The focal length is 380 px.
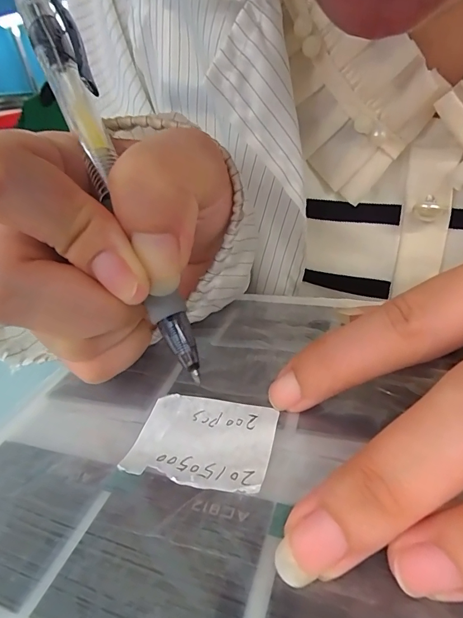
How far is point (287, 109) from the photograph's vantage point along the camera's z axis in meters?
0.155

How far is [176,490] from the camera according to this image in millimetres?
99

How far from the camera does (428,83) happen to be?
0.149m

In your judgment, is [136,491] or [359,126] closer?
[136,491]

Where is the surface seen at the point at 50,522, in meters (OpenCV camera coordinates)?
(-0.045, 0.053, 0.096)

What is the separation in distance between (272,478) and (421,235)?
141 millimetres

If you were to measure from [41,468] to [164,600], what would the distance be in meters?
0.054

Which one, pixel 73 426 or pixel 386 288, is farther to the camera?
pixel 386 288

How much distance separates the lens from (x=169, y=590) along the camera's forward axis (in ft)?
0.259

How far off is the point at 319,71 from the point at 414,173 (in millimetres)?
62

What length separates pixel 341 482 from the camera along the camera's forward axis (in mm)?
76

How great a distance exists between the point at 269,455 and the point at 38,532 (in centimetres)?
6.0

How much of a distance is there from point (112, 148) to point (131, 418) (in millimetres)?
86

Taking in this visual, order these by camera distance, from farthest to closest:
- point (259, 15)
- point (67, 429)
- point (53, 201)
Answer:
point (259, 15)
point (67, 429)
point (53, 201)

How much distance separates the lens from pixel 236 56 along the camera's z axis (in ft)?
0.494

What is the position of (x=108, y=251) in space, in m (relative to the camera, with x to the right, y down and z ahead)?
(-0.032, -0.015, 0.100)

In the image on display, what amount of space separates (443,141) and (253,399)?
0.447 feet

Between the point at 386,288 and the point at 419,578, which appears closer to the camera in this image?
the point at 419,578

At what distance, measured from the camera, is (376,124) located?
16.4 cm

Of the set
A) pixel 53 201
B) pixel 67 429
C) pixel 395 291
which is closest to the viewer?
pixel 53 201

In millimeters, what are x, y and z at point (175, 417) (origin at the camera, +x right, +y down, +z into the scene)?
(-17, 34, 120)

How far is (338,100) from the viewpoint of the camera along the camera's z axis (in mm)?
166

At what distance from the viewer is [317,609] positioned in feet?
0.235
